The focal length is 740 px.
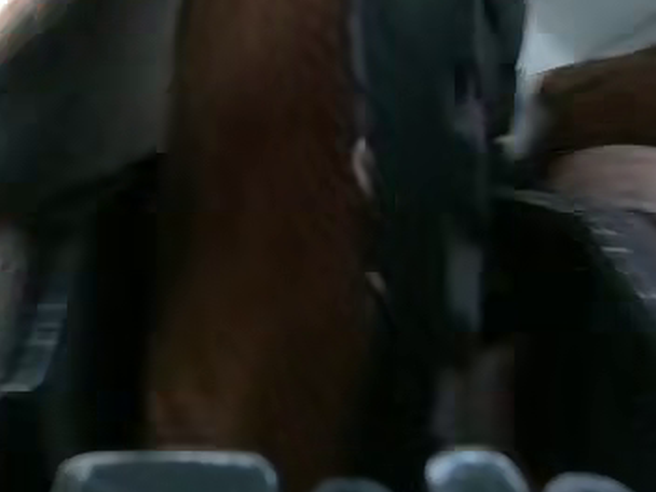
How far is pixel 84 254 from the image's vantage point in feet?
0.23

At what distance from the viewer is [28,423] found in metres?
0.06

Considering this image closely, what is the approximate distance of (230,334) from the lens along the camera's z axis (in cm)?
6.9

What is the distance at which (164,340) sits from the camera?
7.4cm

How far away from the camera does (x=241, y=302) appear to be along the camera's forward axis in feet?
0.23

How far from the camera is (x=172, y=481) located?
56 millimetres

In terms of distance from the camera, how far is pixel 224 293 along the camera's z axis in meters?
0.07

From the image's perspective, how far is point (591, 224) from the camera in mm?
75

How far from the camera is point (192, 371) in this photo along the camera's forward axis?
7.2 centimetres
